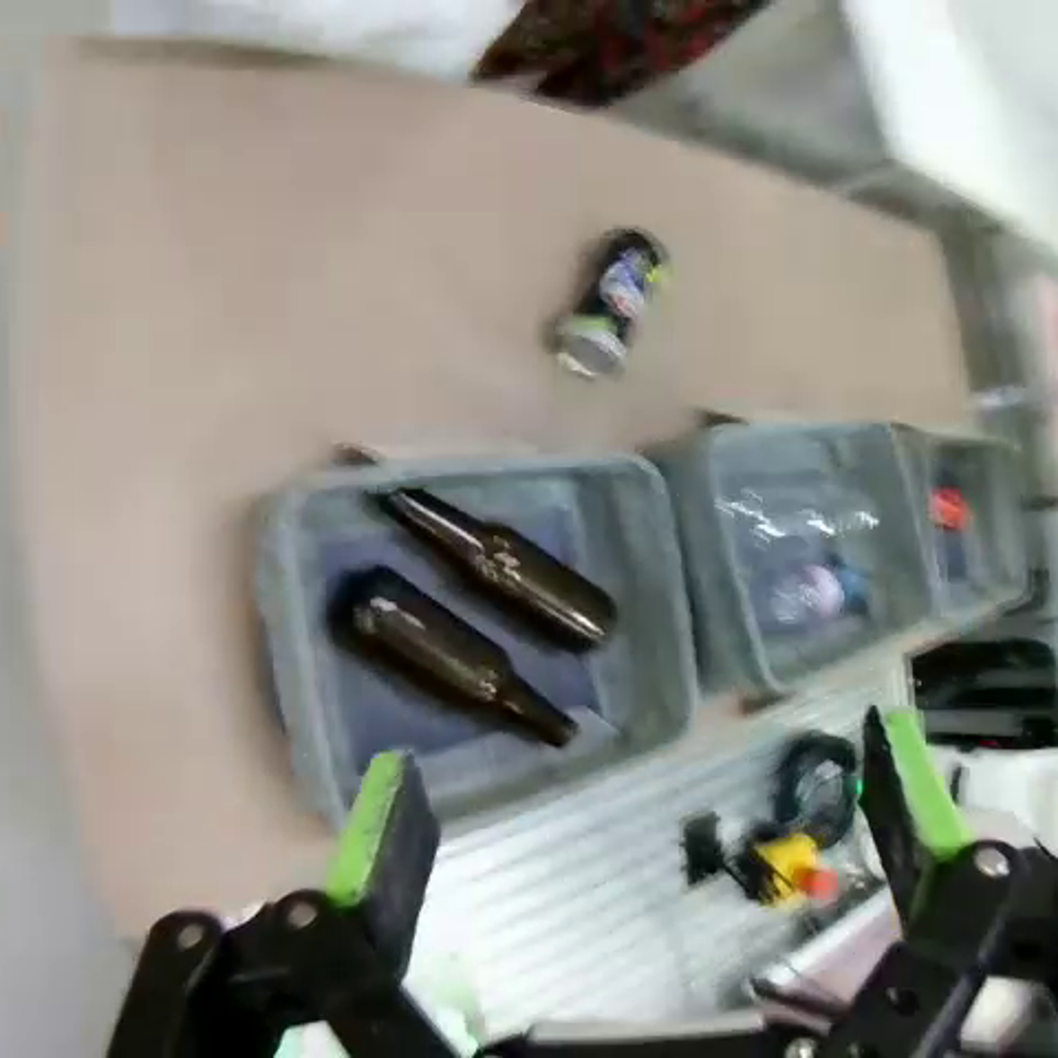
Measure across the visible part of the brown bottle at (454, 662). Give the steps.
Real size: about 5.2 cm
Opposite edges: (432, 694), (477, 631)
Apparent size = sqrt((477 - 432)^2 + (694 - 631)^2) = 77 px
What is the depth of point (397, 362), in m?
0.55
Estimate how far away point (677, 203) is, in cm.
75.7
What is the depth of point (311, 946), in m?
0.09
